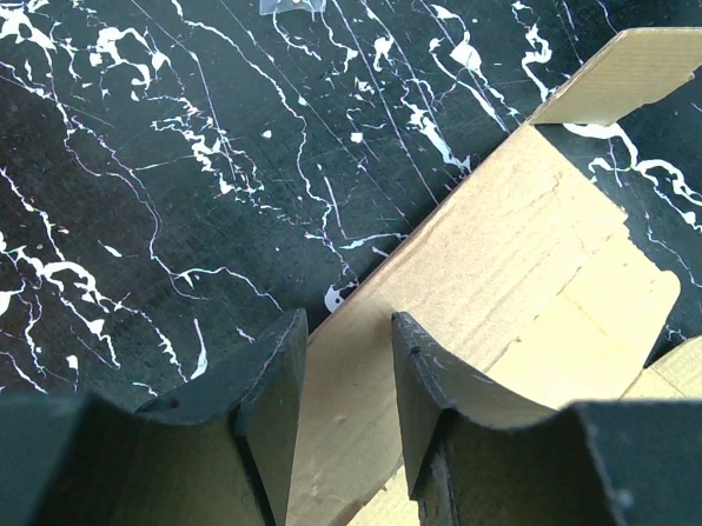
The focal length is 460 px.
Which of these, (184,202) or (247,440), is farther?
(184,202)

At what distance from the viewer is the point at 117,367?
0.766ft

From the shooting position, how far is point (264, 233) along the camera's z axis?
24.4 cm

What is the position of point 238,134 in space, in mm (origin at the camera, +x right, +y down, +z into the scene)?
(-61, -70, 249)

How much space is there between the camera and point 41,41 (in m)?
0.25

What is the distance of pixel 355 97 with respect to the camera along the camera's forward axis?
255mm

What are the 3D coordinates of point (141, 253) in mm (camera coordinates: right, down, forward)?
(-109, -5, 240)

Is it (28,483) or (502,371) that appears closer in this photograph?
(28,483)

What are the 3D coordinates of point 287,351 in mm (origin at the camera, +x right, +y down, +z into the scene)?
(-15, 21, 110)

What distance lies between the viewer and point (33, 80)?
248mm

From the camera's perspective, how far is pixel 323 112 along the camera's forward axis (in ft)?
0.83

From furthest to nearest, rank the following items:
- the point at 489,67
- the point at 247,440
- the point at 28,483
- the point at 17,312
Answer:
the point at 489,67 > the point at 17,312 > the point at 247,440 > the point at 28,483

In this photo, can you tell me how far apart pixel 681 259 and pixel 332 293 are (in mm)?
195

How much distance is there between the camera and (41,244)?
238mm

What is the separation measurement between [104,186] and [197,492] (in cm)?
22.8

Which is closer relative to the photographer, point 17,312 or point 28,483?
point 28,483

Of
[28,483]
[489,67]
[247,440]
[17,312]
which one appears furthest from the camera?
[489,67]

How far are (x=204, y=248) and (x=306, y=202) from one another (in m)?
0.06

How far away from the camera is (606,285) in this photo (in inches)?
9.63

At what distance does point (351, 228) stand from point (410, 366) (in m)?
0.14

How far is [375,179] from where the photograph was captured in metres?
0.25

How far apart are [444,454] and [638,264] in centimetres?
22.8
